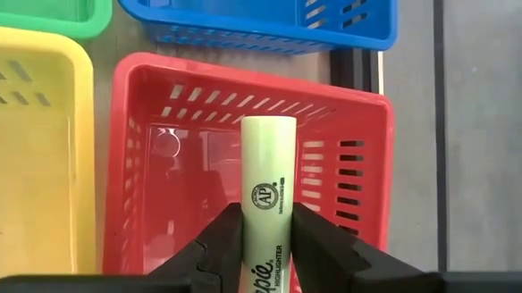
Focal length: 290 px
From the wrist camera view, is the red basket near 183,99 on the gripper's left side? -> yes
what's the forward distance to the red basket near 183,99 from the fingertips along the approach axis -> 0.8 inches
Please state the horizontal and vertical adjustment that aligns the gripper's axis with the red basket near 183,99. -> 1.2 inches left / 1.5 inches up
